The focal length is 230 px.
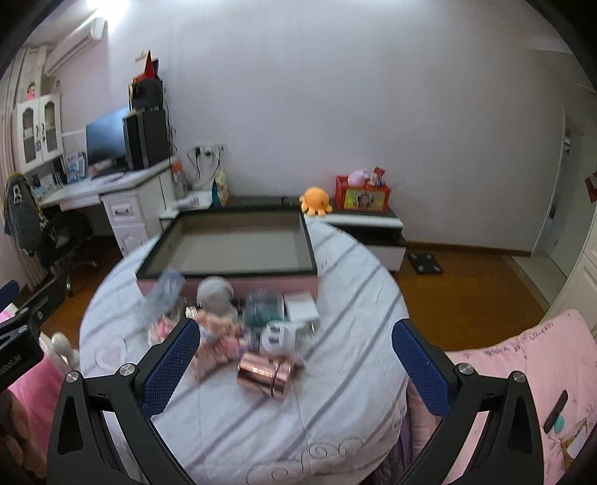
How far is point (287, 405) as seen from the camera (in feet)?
0.677

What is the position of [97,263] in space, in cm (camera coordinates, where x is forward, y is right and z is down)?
(146.7, -172.3, 6.3)

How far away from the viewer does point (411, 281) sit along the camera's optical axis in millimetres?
1423

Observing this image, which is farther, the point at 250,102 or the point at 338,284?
the point at 250,102

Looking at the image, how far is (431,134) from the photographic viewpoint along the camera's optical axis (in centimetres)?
124.0

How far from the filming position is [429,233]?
5.523ft

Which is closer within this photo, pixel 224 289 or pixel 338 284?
pixel 224 289

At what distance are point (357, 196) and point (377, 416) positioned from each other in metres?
1.282

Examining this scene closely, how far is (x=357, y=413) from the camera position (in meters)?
0.196

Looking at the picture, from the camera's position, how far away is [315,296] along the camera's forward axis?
33.5 centimetres

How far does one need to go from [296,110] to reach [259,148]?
13.63 inches

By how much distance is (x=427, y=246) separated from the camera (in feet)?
5.699

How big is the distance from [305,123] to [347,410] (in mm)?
1464

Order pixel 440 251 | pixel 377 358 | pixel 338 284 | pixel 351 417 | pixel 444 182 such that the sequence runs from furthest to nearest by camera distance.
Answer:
pixel 440 251 > pixel 444 182 > pixel 338 284 > pixel 377 358 > pixel 351 417

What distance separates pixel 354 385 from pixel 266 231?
1.204ft

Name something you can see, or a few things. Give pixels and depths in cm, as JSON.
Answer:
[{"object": "empty tray", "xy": [231, 248], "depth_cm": 44.8}, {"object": "rose-gold canister", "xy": [263, 375], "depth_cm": 20.5}]

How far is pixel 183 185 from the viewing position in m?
1.384

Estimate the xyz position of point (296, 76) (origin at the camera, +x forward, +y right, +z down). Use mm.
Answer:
(1092, 10, -1093)
